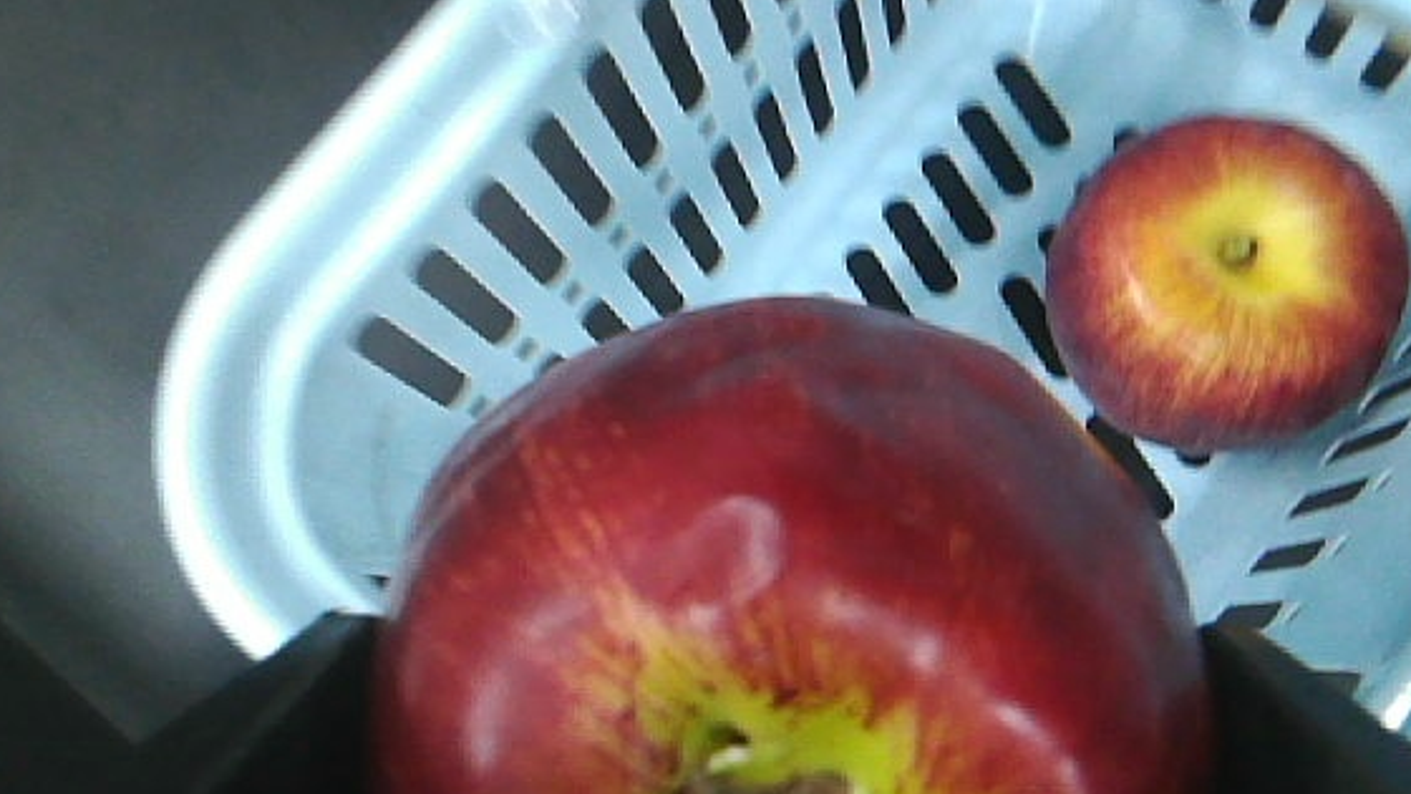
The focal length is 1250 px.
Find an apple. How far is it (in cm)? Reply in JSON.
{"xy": [789, 691], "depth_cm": 8.9}
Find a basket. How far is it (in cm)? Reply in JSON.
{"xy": [820, 61], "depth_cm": 31.4}
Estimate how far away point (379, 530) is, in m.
0.23
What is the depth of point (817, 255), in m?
0.34
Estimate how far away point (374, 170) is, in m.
0.21
